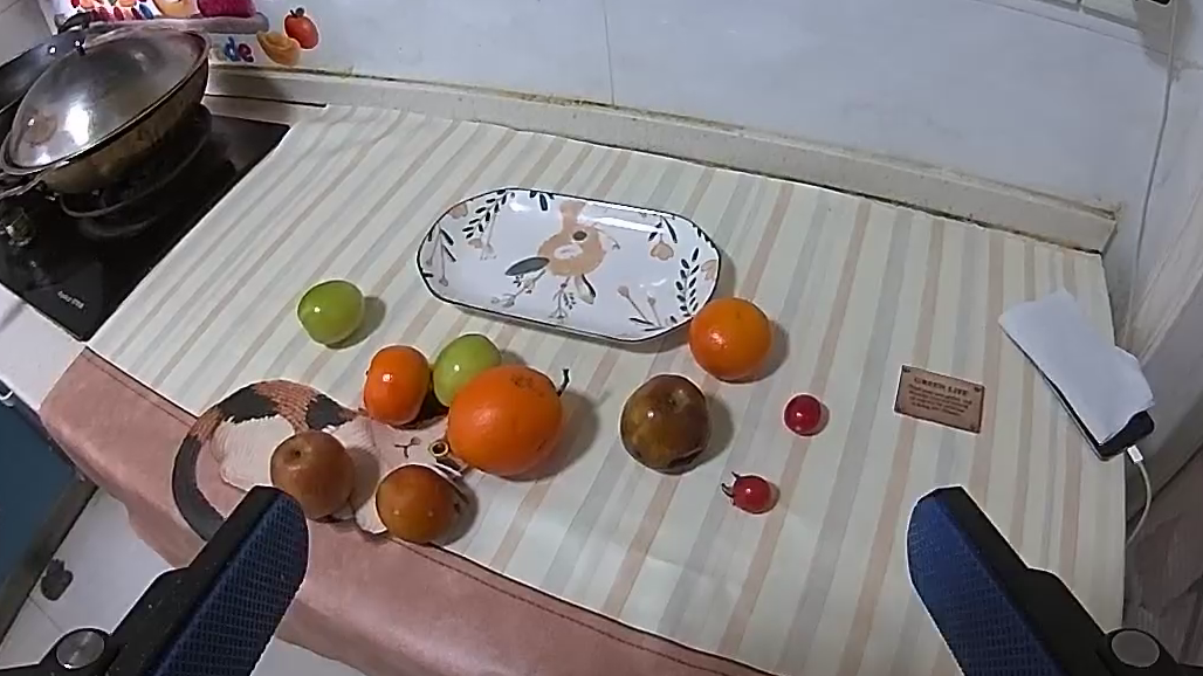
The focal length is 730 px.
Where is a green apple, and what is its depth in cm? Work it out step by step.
Position in the image: (472, 354)
Edges: (433, 387), (489, 340)
Size in the image = sqrt((489 - 433)^2 + (387 - 340)^2) = 73 px
Real size: about 5.8 cm
Depth = focal length * real size / size in the image = 730 * 5.8 / 73 = 58.0 cm
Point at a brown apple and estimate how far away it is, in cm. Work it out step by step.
Position in the image: (667, 412)
Edges: (665, 374), (665, 471)
Size in the image = 471 - 374 = 97 px
Real size: about 7.0 cm
Depth = focal length * real size / size in the image = 730 * 7.0 / 97 = 52.7 cm
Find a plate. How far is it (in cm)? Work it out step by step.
Position in the image: (550, 259)
Edges: (425, 236), (713, 290)
Size in the image = sqrt((713 - 425)^2 + (290 - 236)^2) = 293 px
Real size: about 28.0 cm
Depth = focal length * real size / size in the image = 730 * 28.0 / 293 = 69.8 cm
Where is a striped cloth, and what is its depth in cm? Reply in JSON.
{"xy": [803, 592], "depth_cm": 45.0}
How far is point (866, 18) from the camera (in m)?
0.601
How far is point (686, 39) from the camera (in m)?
0.696
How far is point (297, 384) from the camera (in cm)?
60.9
